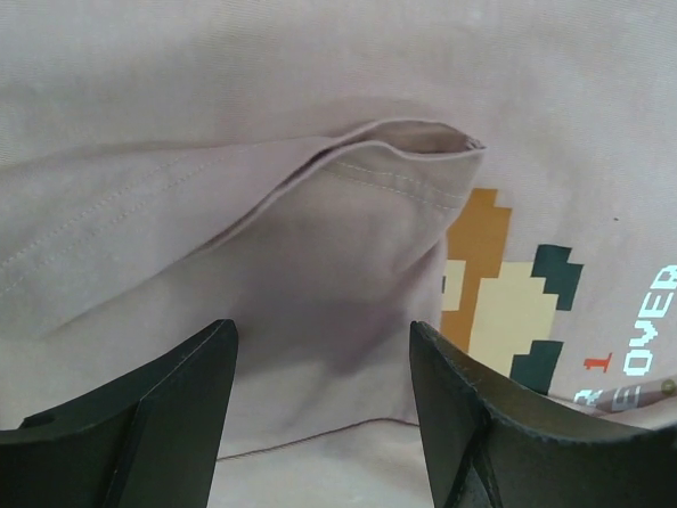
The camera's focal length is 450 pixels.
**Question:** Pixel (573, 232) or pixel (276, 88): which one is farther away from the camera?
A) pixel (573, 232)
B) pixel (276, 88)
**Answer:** A) pixel (573, 232)

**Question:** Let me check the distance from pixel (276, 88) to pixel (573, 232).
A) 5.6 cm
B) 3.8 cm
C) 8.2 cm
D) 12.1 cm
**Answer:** D) 12.1 cm

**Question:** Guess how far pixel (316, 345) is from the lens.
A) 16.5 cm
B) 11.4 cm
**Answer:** A) 16.5 cm

